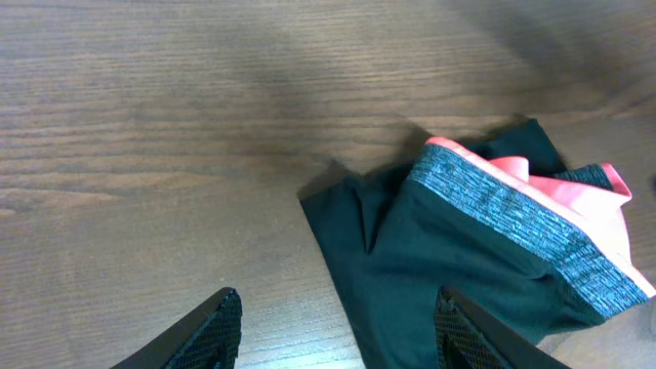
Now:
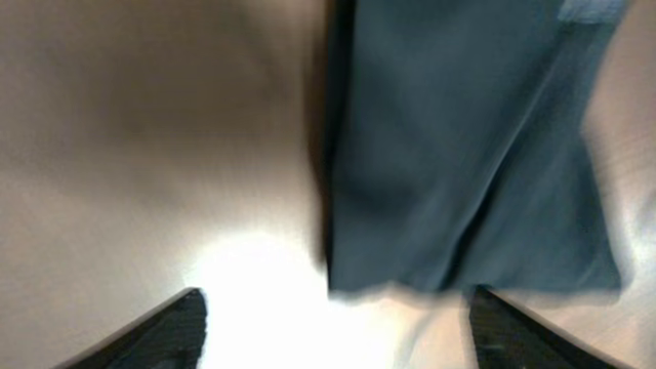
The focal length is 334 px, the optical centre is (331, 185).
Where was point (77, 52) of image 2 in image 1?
[248, 179]
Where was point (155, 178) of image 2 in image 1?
[273, 247]
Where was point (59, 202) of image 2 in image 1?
[224, 254]
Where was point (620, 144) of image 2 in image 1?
hidden
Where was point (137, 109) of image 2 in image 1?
[271, 209]
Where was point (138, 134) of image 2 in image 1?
[269, 222]
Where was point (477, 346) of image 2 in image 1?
on the gripper
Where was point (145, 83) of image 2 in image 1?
[277, 196]
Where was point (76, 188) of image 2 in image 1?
[233, 248]
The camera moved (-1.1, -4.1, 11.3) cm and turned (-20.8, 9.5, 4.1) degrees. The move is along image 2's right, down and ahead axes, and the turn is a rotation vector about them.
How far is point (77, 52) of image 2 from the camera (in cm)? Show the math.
Match in image 1: (248, 179)
Lens distortion: small
With the camera's turn undone = (248, 179) rotated by (20.8, -9.5, -4.1) degrees = (171, 56)
Shift in x = 171 - 77 = 94 px
Pixels from centre = 171 - 331 = -160 px
Depth = (focal length × move right - pixels from centre × move ahead) / shift = (334 × (-1.1) - (-160) × 11.3) / 94 = (-367.4 - (-1808)) / 94 = 1440.6 / 94 = 15.3 cm
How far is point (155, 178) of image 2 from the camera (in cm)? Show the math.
Match in image 1: (273, 247)
Lens distortion: small
With the camera's turn undone = (273, 247) rotated by (20.8, -9.5, -4.1) degrees = (214, 131)
Shift in x = 214 - 155 = 59 px
Pixels from centre = 214 - 331 = -117 px
Depth = (focal length × move right - pixels from centre × move ahead) / shift = (334 × (-1.1) - (-117) × 11.3) / 59 = (-367.4 - (-1322.1)) / 59 = 954.7 / 59 = 16.2 cm
